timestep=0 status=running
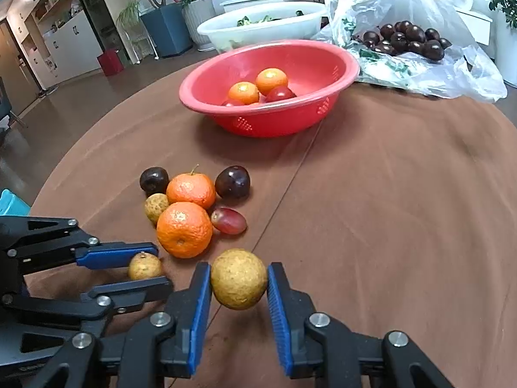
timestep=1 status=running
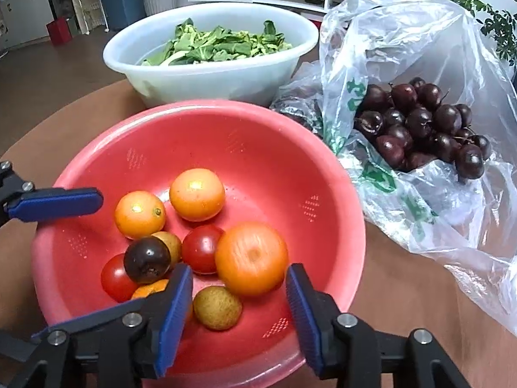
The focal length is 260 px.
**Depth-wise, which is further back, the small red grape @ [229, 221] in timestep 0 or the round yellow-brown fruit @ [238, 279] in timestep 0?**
small red grape

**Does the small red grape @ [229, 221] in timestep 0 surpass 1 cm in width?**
yes

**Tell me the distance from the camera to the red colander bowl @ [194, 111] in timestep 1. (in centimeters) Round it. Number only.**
19

